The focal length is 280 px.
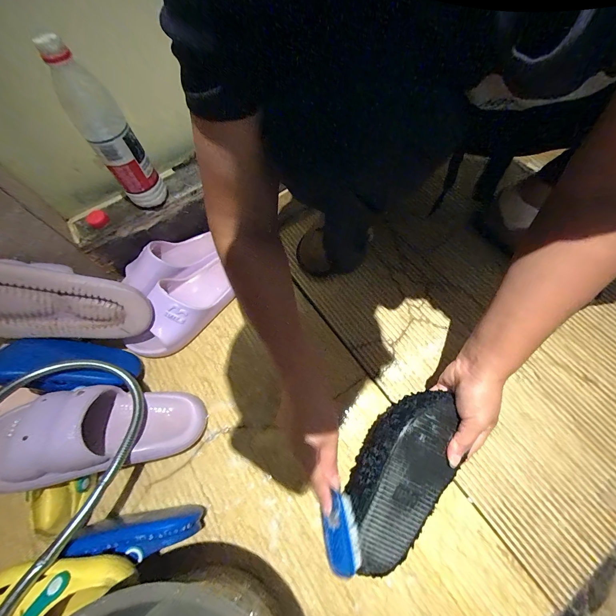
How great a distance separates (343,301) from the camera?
0.524 m

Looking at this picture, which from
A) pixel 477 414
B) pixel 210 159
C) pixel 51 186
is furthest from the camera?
pixel 51 186

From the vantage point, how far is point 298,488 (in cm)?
41.0

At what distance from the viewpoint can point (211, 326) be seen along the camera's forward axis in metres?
0.522

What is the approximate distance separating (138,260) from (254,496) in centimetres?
44.7

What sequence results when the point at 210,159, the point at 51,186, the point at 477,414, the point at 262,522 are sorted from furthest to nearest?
the point at 51,186, the point at 262,522, the point at 477,414, the point at 210,159

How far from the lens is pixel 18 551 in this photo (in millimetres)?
410

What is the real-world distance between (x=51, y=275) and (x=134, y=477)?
0.319 meters

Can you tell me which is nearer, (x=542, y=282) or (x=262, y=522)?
(x=542, y=282)

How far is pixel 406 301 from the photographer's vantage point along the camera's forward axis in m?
0.520

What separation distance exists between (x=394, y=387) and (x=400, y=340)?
0.082m

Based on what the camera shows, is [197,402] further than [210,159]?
Yes

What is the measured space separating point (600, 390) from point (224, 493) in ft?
1.941

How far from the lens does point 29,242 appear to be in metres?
0.417

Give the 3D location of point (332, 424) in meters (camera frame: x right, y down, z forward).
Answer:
(0.038, 0.183, 0.445)

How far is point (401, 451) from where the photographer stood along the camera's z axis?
1.127 feet

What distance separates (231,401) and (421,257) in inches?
16.85

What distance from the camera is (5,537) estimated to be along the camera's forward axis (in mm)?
409

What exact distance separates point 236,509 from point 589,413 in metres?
0.545

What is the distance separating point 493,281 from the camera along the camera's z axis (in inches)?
19.74

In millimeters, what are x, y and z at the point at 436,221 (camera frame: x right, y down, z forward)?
(238, -162, 527)

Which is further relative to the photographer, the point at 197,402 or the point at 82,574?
the point at 197,402

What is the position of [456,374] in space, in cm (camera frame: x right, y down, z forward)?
(19.3, 8.6, 36.7)
